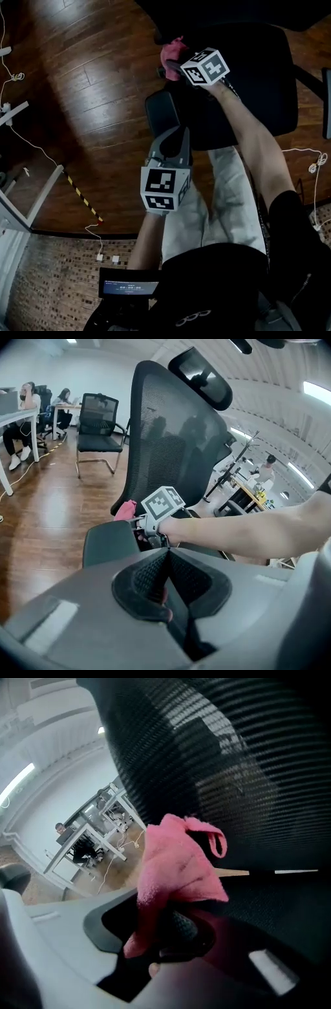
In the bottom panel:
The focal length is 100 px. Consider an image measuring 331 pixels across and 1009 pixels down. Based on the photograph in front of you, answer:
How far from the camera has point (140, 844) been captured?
56.46 inches

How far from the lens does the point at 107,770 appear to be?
2540 millimetres

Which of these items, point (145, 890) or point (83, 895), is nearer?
point (145, 890)

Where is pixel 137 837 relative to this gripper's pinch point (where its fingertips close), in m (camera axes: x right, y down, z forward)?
(-0.466, -0.159, 1.539)

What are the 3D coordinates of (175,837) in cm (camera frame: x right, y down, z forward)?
(1.0, -0.5, 9.3)

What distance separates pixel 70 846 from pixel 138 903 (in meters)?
1.375

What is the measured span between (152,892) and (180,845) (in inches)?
1.90

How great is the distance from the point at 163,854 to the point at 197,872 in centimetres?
3.7

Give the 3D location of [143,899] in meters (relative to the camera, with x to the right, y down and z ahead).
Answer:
(-0.018, 0.049, 0.076)

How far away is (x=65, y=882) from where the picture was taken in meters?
0.733

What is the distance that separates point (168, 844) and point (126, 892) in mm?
60

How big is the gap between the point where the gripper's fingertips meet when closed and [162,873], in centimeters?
4.0

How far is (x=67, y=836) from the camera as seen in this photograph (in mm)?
1207

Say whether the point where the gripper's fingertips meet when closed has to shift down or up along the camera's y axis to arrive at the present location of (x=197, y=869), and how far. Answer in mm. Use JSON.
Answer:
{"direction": "up", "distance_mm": 27}

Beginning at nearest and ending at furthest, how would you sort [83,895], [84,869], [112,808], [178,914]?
[178,914] → [83,895] → [84,869] → [112,808]

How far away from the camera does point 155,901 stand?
0.253ft

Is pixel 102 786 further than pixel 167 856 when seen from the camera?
Yes

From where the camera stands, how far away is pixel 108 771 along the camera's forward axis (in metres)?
2.585

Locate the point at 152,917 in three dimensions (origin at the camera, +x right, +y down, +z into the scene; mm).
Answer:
(-10, 69, 77)

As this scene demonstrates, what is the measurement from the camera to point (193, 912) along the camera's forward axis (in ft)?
0.228

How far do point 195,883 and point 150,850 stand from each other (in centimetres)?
5.4

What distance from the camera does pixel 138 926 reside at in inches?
3.01

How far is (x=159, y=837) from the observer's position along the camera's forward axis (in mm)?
94

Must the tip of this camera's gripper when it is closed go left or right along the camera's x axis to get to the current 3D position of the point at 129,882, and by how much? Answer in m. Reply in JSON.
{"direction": "left", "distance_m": 0.381}

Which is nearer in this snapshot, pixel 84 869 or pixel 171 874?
pixel 171 874

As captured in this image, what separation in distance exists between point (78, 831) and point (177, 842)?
137.0cm

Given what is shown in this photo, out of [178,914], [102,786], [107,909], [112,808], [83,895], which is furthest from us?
[102,786]
